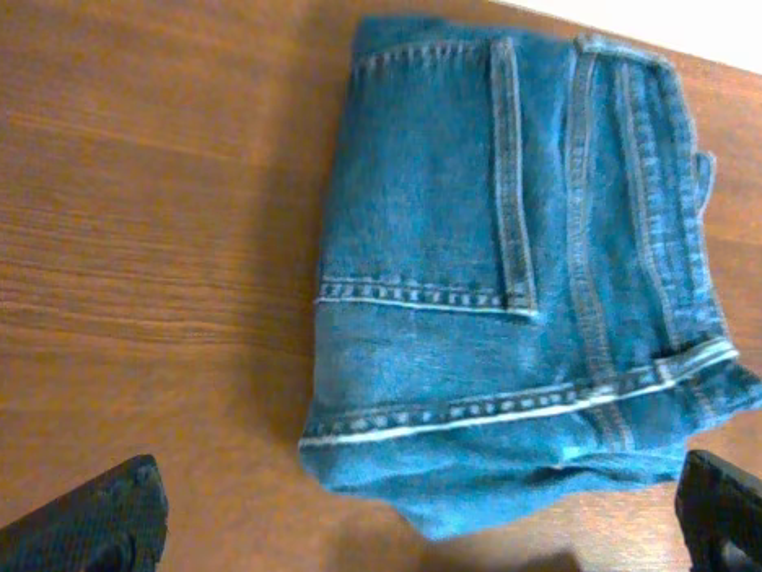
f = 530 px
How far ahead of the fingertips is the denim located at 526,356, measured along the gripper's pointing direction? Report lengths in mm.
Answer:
142
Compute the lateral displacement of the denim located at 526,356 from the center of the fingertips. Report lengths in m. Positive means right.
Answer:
+0.049
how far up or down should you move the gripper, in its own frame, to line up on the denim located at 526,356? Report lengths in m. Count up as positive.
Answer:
-0.064
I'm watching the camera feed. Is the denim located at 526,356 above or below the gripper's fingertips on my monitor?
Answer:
above
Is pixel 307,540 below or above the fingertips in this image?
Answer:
below
